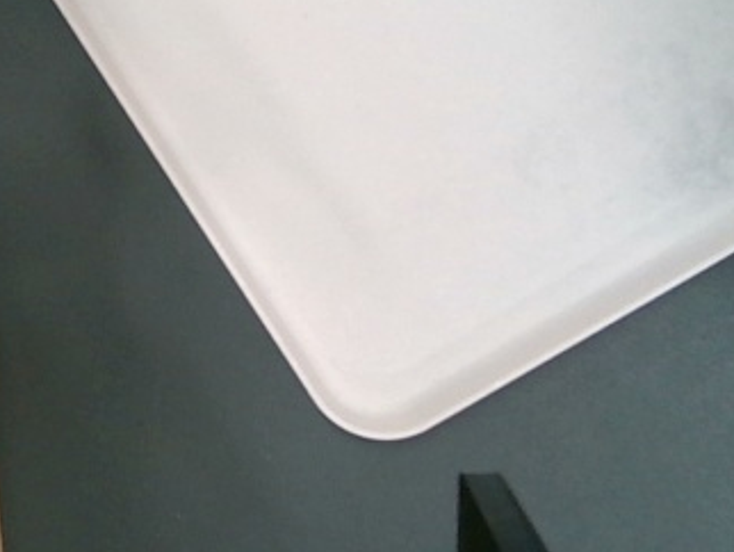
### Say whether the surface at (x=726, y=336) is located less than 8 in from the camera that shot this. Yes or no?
no

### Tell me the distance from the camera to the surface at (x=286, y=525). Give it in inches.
That's 16 in.

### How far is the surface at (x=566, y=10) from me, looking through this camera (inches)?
I'd estimate 14 in.

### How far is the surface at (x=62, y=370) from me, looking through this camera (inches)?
Looks like 15 in.

